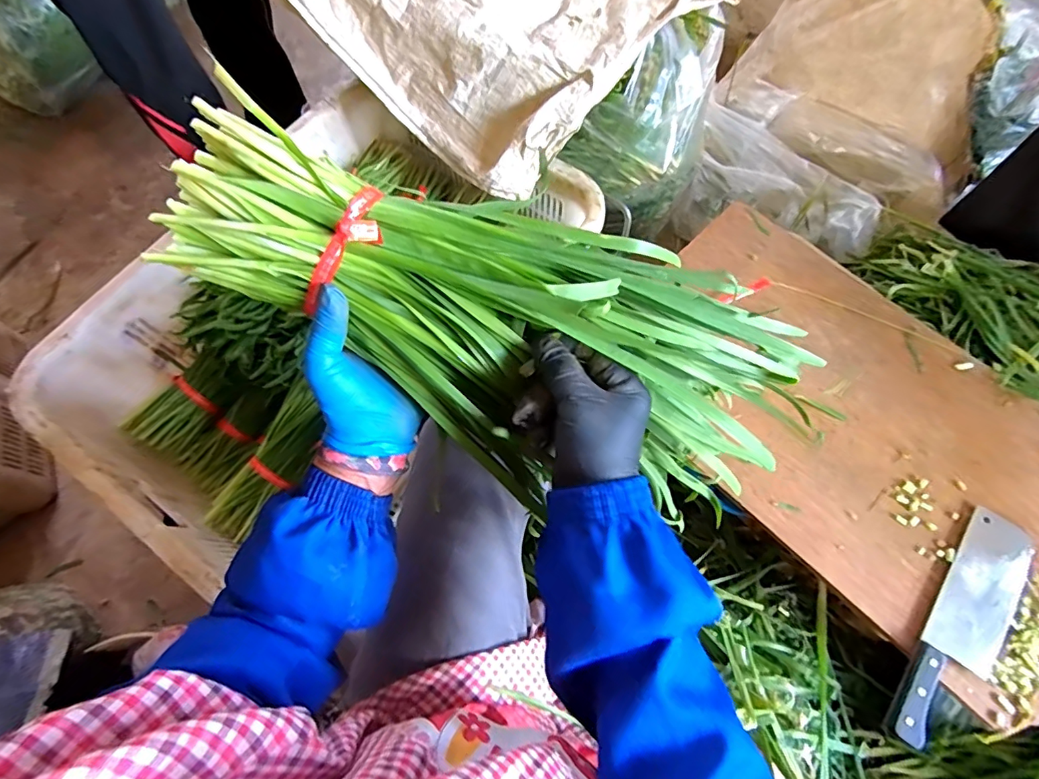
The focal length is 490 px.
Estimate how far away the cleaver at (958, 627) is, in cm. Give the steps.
Edges: (1010, 523), (917, 749)
True size ~ 25.9 cm
Size in pixels = sqrt((1010 - 917)**2 + (749 - 523)**2) = 244 px
Distance from the camera = focal length * true size / size in pixels = 490 * 25.9 / 244 = 52.0 cm
